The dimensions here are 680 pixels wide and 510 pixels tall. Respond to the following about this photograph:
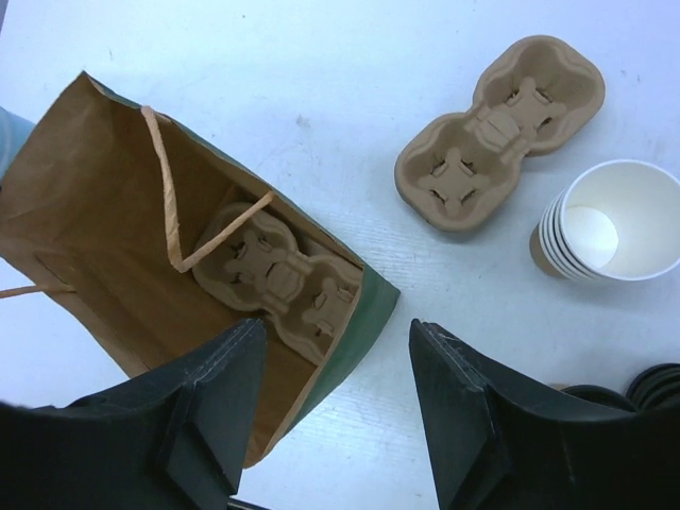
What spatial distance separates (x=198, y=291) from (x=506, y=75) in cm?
37.2

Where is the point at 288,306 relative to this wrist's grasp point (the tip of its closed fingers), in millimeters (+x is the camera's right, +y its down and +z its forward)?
(-48, 36, 285)

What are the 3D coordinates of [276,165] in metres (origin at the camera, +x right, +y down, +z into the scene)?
(-0.073, -0.106, 0.501)

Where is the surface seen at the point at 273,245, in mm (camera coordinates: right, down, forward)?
(-69, -8, 449)

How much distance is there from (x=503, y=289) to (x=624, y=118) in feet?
0.72

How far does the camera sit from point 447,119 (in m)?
0.41

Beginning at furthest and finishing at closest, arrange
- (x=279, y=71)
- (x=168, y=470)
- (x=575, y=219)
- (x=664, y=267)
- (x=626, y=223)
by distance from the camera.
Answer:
(x=279, y=71), (x=575, y=219), (x=626, y=223), (x=664, y=267), (x=168, y=470)

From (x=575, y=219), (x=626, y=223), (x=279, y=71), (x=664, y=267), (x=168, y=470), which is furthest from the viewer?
(x=279, y=71)

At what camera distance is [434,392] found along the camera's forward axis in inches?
4.29

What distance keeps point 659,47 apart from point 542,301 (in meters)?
0.30

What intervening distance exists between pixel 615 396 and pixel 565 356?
9.5 cm

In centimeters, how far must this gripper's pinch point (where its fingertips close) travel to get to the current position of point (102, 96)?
21.0

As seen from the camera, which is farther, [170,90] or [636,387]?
[170,90]

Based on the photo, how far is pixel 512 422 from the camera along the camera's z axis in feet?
0.20

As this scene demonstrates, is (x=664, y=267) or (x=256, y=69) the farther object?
(x=256, y=69)

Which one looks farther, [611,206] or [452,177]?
[452,177]

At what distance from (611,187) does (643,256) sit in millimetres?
59

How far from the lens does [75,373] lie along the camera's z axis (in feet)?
1.70

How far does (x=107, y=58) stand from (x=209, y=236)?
331 millimetres

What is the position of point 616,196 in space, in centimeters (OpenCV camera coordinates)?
(22.6, -4.7, 33.6)

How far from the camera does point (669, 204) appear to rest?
0.30m

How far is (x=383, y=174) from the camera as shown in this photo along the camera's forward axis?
0.47 metres

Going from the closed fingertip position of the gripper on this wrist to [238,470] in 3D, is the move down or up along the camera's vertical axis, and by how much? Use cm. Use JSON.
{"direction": "down", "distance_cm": 3.9}

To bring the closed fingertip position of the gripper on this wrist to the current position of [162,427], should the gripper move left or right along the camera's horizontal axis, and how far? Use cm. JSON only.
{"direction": "left", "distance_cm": 2.4}

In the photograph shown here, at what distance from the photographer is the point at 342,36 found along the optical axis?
0.51 m

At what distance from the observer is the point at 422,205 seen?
40.5 centimetres

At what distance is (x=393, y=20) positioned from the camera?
49.5 cm
